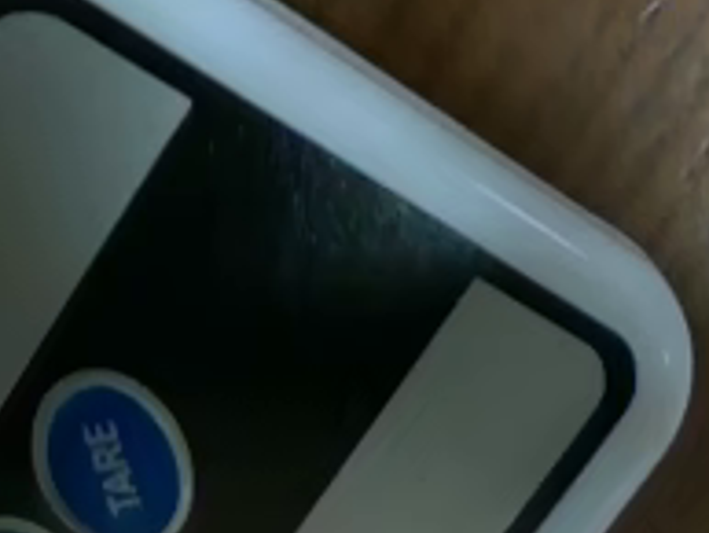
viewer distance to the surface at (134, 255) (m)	0.09
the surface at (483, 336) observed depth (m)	0.09
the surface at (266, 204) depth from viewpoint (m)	0.09
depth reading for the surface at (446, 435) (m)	0.09
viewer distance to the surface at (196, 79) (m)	0.08
